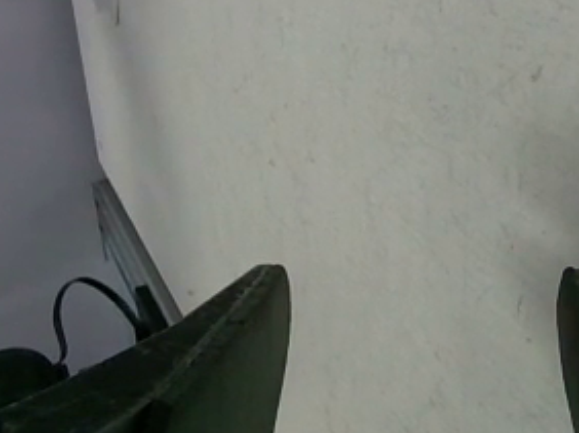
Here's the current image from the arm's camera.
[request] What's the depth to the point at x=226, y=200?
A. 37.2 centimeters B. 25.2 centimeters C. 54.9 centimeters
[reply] A
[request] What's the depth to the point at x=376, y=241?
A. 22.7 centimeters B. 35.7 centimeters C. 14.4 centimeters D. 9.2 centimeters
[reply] A
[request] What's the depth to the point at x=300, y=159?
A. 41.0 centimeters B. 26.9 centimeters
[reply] B
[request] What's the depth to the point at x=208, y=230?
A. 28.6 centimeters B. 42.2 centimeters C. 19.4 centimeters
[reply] B
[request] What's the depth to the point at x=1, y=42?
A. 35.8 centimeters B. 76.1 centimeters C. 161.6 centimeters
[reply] B
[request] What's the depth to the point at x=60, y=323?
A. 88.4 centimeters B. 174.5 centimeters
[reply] A
